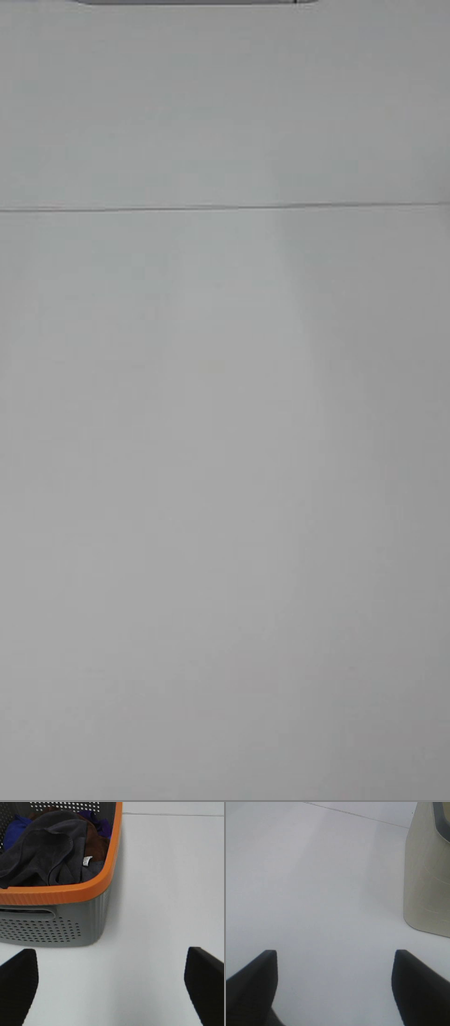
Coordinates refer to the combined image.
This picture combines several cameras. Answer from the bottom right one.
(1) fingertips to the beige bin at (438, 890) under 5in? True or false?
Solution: False
